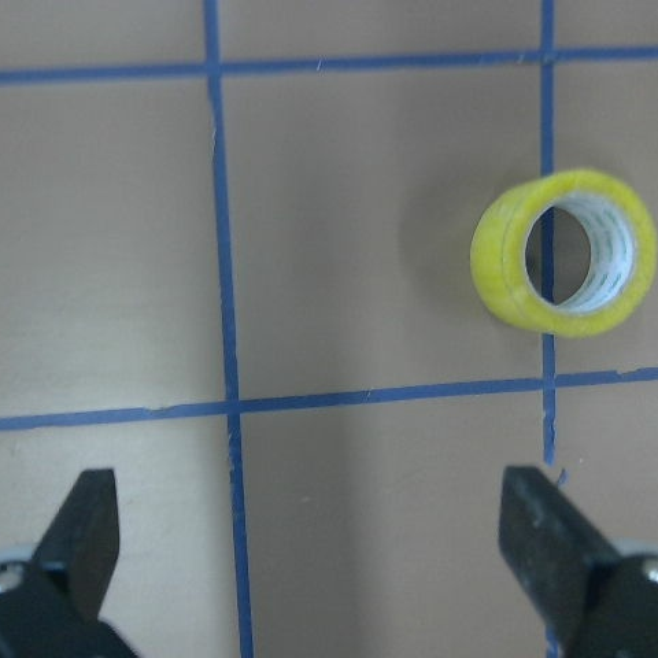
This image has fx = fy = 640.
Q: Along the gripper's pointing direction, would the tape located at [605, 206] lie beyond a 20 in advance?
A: nope
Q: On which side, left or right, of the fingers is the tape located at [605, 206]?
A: Hmm, right.
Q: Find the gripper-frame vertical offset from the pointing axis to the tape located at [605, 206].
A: You'd move 2.4 in up.
